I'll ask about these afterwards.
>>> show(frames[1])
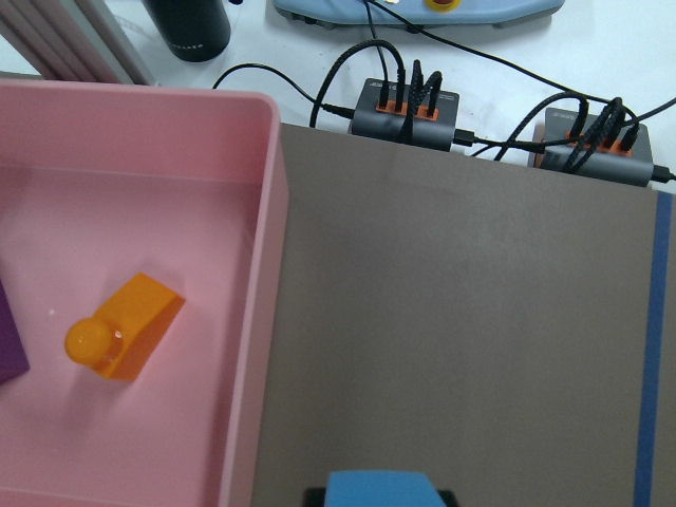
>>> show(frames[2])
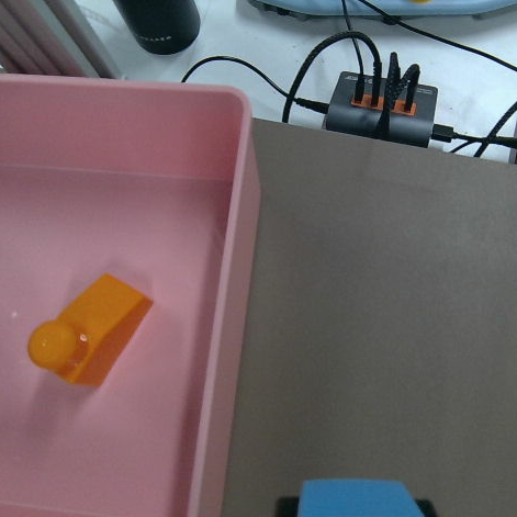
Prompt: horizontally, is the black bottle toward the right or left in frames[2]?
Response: left

